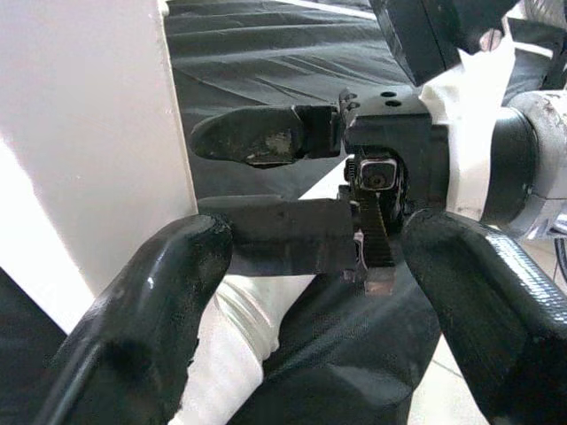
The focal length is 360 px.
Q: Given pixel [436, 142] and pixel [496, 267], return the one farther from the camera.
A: Pixel [436, 142].
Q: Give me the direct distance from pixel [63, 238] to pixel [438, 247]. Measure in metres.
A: 0.086m.
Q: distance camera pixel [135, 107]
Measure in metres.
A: 0.078m.
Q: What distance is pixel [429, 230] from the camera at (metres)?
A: 0.088m.
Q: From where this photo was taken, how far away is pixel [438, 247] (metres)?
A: 0.082m.
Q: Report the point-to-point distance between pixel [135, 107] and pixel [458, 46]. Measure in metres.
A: 0.087m.
